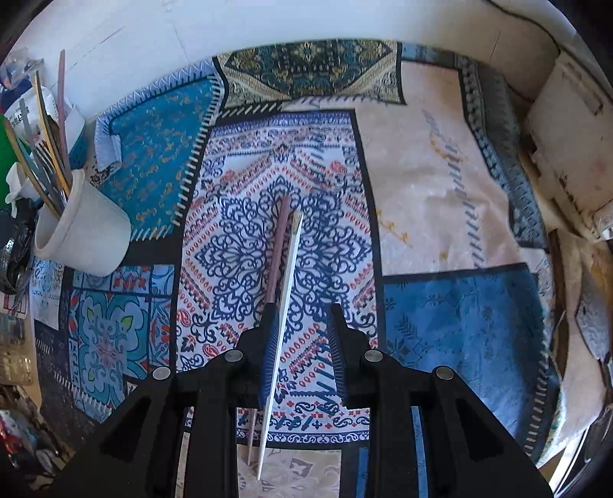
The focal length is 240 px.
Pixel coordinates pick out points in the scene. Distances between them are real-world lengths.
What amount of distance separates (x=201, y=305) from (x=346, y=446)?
16.5cm

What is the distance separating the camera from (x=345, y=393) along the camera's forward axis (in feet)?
0.218

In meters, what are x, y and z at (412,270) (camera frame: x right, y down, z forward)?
(0.090, 0.014, 0.174)

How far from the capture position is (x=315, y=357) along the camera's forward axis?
16.2 cm

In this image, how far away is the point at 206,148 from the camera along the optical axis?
9.20 inches

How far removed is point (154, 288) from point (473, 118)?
432mm

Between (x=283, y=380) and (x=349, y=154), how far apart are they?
0.209 meters

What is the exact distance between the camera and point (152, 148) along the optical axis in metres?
0.250

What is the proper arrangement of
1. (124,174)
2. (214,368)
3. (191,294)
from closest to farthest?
(214,368), (191,294), (124,174)

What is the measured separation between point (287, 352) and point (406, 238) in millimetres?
131

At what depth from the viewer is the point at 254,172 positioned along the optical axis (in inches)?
8.32

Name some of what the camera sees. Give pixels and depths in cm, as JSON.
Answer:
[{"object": "patterned cloth", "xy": [441, 172], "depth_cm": 19.9}, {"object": "white chopstick", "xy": [286, 299], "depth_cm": 17.3}, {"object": "mauve chopstick", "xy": [279, 249], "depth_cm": 18.6}]

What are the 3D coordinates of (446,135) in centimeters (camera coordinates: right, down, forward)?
(17.5, -14.0, 21.7)

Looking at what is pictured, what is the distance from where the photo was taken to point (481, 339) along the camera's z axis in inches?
5.86

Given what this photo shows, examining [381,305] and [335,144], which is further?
[335,144]

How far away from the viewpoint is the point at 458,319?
15.7 cm

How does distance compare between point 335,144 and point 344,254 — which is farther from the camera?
point 335,144

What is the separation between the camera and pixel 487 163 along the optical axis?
0.665 feet
